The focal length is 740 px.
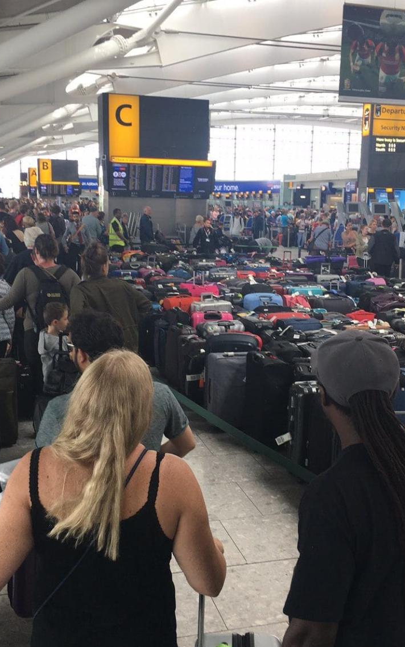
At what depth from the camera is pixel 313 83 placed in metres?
40.2

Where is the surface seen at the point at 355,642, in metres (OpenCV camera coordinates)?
(0.34, 0.70, 1.61)

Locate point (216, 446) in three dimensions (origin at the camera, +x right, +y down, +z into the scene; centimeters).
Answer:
(13, 115, 690)

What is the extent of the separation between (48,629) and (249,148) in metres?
68.3

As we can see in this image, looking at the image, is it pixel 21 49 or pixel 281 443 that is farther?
pixel 21 49

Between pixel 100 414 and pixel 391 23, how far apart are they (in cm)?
1389

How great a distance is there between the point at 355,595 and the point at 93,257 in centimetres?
475

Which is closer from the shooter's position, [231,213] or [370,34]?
[370,34]

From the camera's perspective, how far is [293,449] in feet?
19.1

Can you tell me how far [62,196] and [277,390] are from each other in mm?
43609

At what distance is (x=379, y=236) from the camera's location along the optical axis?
1722 centimetres

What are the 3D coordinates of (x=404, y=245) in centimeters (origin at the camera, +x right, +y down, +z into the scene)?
(555, -215, 2024)

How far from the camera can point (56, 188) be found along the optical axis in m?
45.8

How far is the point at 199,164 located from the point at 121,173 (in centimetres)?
231

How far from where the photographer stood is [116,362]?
1912 millimetres

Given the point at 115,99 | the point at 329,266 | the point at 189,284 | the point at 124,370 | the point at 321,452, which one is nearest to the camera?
the point at 124,370

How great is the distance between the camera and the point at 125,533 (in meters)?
1.79

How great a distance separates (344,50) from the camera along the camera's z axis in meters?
13.8

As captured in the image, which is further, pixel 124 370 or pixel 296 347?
pixel 296 347

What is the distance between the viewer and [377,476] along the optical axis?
1.62 meters

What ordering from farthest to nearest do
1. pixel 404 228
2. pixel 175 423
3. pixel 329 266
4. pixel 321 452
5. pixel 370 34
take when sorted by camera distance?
pixel 404 228 > pixel 329 266 > pixel 370 34 > pixel 321 452 > pixel 175 423

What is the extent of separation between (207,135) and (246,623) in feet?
60.6

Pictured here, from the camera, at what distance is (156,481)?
1.81 meters
